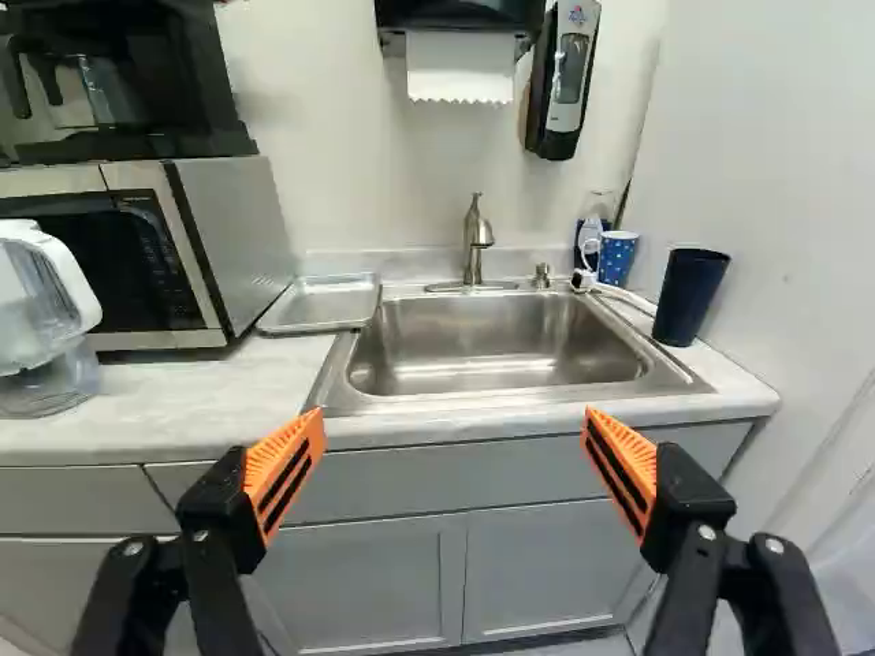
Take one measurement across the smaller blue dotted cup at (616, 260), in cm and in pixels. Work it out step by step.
Actual span: about 13.1 cm
Edge pixels: (614, 284), (620, 231)
Span in pixels = sqrt((620 - 614)^2 + (284 - 231)^2) = 53 px
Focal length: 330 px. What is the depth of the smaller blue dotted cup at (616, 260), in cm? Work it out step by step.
Depth = focal length * actual span / span in pixels = 330 * 13.1 / 53 = 81.6 cm
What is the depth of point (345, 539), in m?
0.533
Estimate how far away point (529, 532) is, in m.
0.574
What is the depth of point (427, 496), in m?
0.510
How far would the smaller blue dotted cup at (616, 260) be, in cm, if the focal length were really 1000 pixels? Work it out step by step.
Depth = focal length * actual span / span in pixels = 1000 * 13.1 / 53 = 247.2 cm
